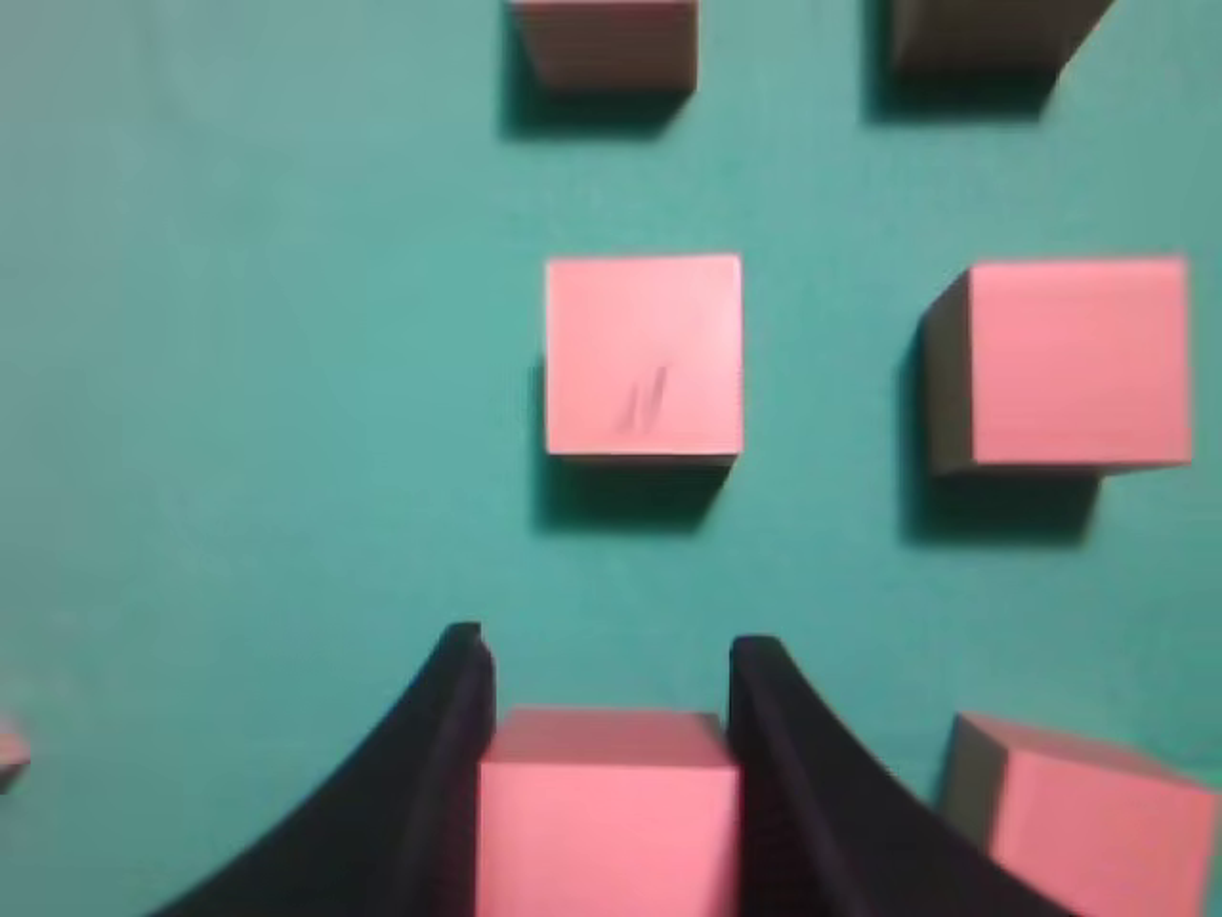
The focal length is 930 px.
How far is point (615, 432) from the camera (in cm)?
14.5
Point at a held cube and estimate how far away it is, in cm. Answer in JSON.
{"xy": [606, 812], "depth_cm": 10.3}
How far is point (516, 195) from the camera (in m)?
0.185
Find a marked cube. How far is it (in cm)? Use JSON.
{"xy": [642, 358], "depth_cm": 14.5}
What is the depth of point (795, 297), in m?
0.178
